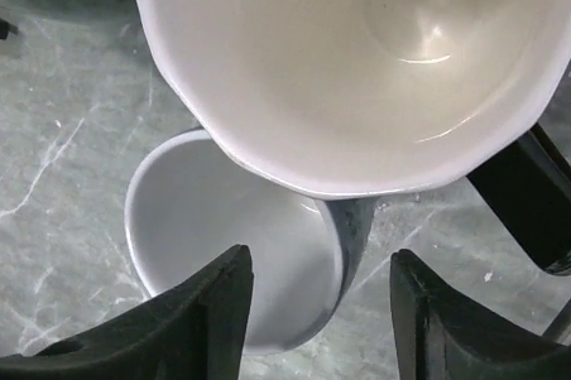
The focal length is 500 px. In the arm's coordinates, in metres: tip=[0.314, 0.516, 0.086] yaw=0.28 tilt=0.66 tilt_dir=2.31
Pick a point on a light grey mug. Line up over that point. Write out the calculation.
Light grey mug: at (195, 206)
Where the gripper would land: (330, 253)
Error right in the picture ≈ -0.044 m
Error up in the picture ≈ 0.011 m
Picture right, in the arm's axes = (cos(yaw), sin(yaw)) = (cos(0.28), sin(0.28)) = (0.961, 0.276)
Picture up, in the arm's axes = (-sin(yaw), cos(yaw)) = (-0.276, 0.961)
Move = error right × picture right + error up × picture up = -0.044 × (0.961, 0.276) + 0.011 × (-0.276, 0.961) = (-0.045, -0.002) m
Goal = tip + move = (0.314, 0.516) + (-0.045, -0.002) = (0.269, 0.514) m
Distance to move = √((-0.045)² + (-0.002)²) = 0.045 m
Lined up already (within 0.02 m)? 0.045 ≥ 0.02, so no
